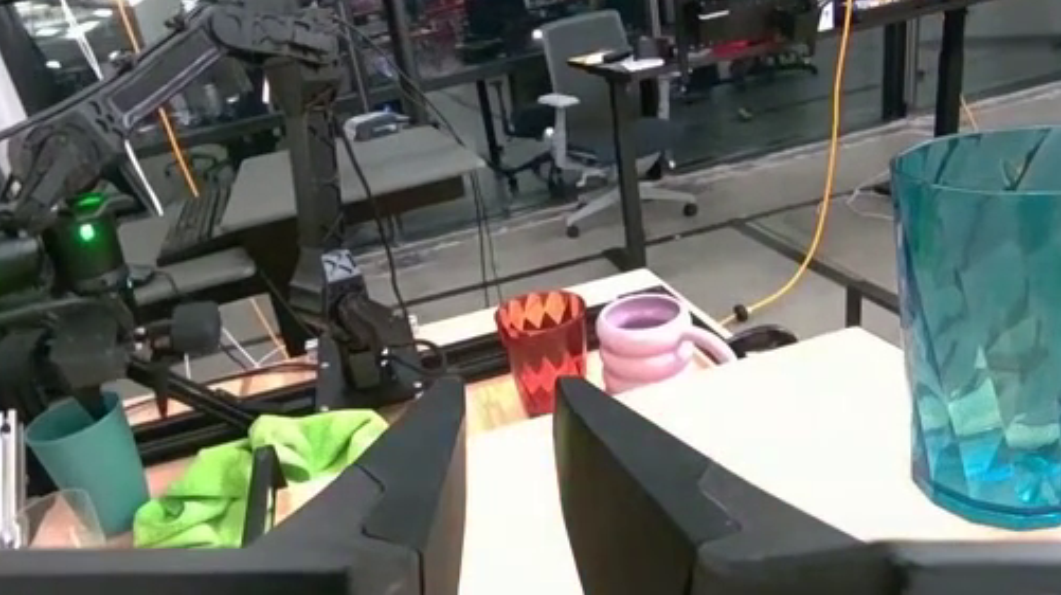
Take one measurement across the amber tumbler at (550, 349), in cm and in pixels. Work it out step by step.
Physical size: about 7.7 cm
Opposite edges: (509, 361), (584, 340)
Size in pixels = sqrt((584 - 509)^2 + (361 - 340)^2) = 78 px
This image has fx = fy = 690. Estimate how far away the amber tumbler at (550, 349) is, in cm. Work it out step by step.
Distance = focal length * physical size / size in pixels = 690 * 7.7 / 78 = 68.1 cm
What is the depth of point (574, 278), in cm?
318.9
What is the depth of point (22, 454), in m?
0.72
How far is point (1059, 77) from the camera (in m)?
4.05
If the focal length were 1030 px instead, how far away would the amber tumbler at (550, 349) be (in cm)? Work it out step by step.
Distance = focal length * physical size / size in pixels = 1030 * 7.7 / 78 = 101.7 cm
